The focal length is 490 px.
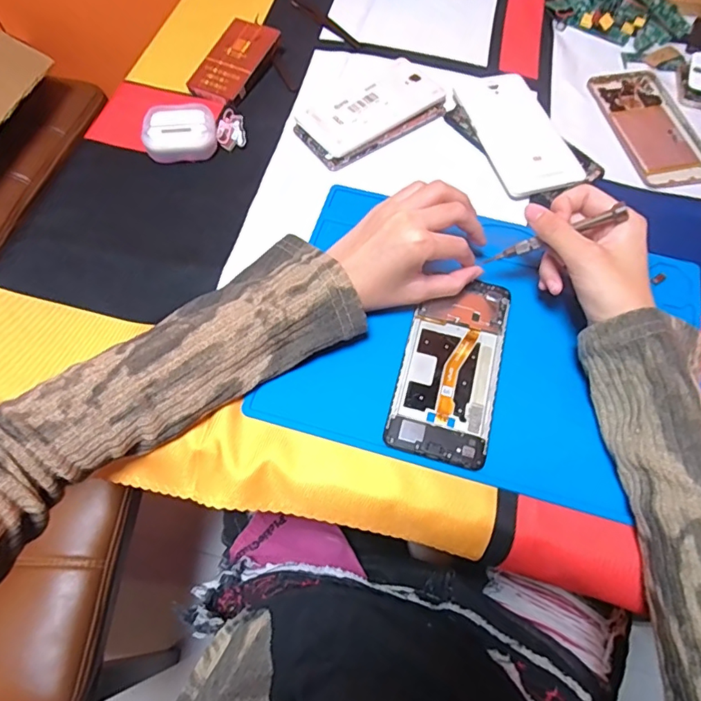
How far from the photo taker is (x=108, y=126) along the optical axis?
1.578 ft

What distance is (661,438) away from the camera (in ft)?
0.98

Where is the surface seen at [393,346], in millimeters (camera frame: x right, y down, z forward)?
(33, -3, 375)

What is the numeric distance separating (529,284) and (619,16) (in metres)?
0.38

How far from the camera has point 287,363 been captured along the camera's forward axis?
1.173ft

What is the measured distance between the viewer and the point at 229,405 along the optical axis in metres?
0.35

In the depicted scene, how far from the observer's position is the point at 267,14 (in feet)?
1.88

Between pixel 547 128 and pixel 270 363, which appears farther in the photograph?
pixel 547 128

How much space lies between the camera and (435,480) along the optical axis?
13.07 inches

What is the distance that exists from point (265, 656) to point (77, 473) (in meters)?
0.18

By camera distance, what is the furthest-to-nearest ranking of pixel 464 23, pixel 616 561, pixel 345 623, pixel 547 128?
1. pixel 464 23
2. pixel 547 128
3. pixel 345 623
4. pixel 616 561

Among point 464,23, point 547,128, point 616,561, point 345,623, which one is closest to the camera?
point 616,561

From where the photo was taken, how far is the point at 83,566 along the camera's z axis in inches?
23.33

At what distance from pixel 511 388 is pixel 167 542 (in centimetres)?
84.5

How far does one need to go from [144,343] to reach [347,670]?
26.3 centimetres

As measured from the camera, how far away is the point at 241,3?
565 millimetres

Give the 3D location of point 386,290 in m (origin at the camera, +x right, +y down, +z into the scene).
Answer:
(0.026, -0.044, 0.357)

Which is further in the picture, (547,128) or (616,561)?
(547,128)

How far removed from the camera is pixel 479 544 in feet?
1.07

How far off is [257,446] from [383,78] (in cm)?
39.0

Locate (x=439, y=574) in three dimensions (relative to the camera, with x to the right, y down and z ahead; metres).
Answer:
(0.082, 0.207, 0.454)

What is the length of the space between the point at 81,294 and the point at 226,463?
0.641 ft

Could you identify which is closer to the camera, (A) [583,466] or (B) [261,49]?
(A) [583,466]
